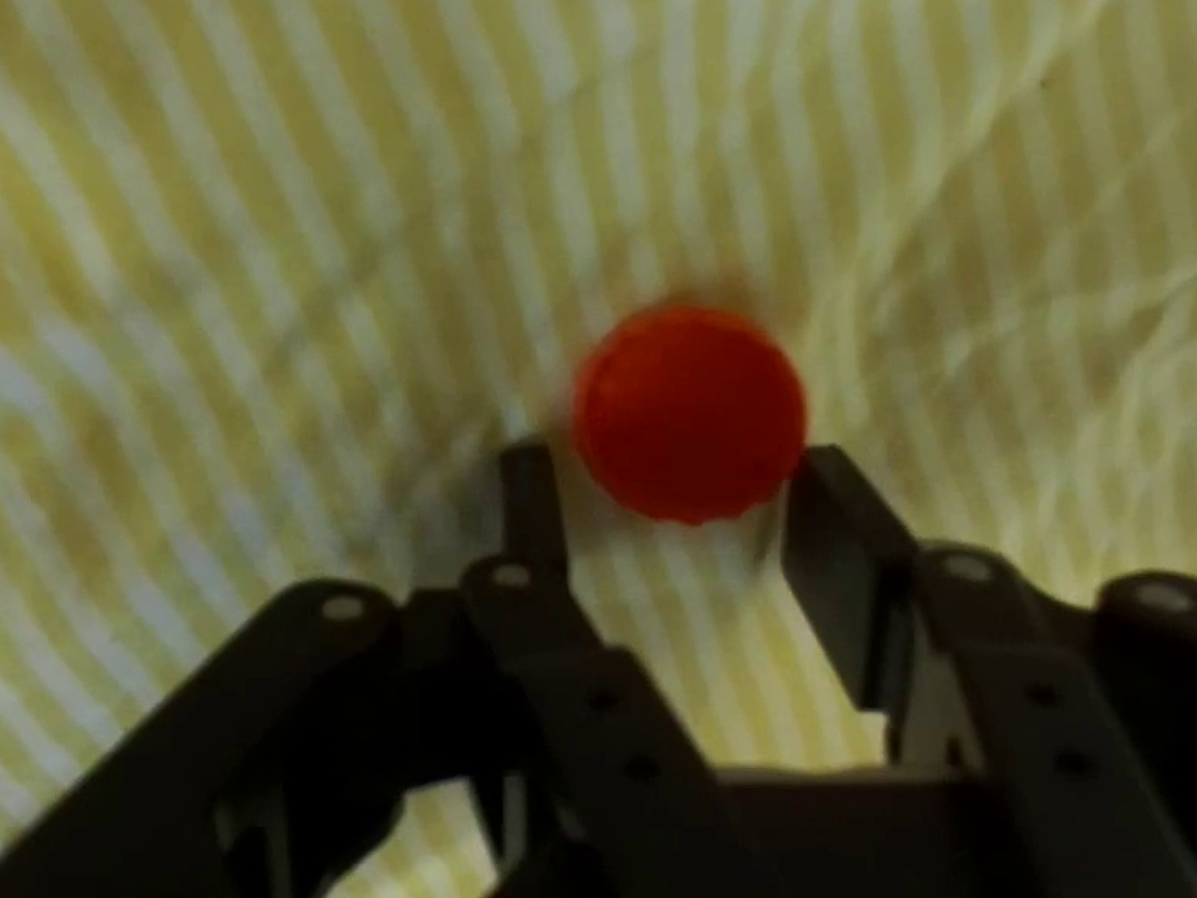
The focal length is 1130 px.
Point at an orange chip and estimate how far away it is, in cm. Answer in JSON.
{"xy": [689, 414], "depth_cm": 15.7}
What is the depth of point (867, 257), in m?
0.160
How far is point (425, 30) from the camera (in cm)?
12.7
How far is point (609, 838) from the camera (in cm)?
7.9
